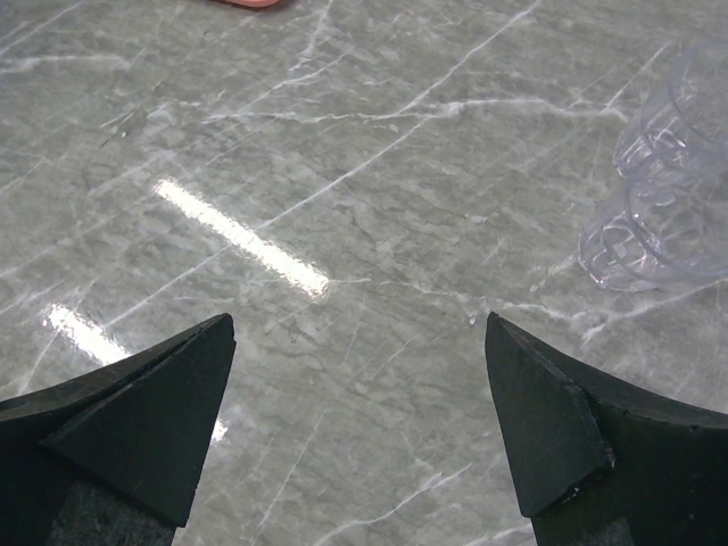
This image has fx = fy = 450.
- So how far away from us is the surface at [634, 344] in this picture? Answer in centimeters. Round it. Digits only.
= 33
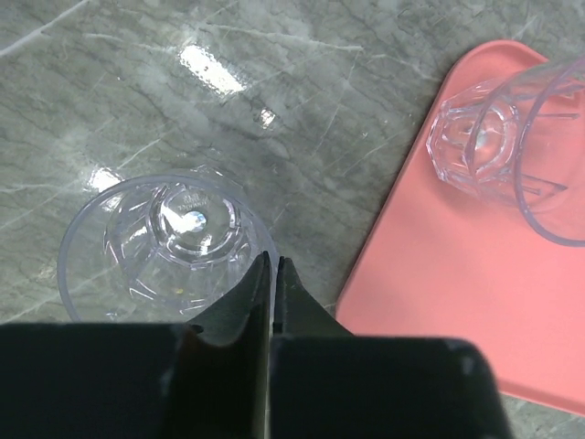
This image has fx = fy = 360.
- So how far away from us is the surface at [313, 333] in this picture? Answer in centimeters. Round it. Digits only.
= 8
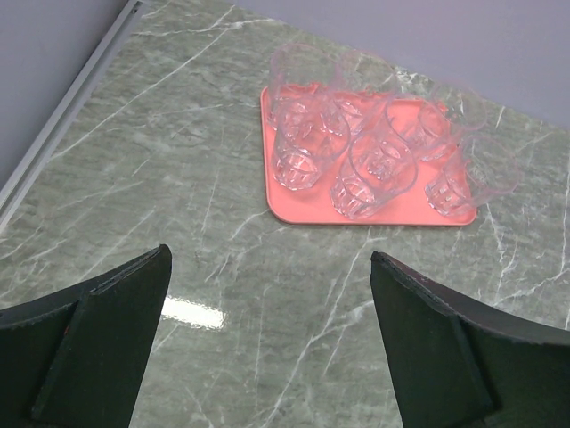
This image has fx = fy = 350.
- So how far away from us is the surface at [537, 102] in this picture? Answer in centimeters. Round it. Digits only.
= 62
